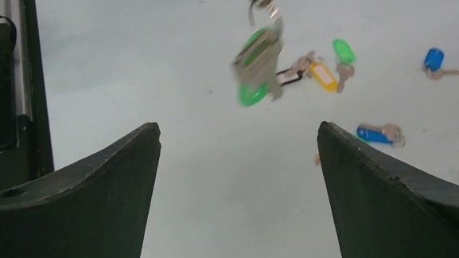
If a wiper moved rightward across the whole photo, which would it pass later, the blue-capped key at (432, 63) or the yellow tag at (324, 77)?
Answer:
the blue-capped key
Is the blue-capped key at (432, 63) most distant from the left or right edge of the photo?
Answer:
left
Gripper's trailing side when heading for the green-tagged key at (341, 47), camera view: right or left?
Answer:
left
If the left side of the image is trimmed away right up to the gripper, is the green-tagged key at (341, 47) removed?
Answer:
no
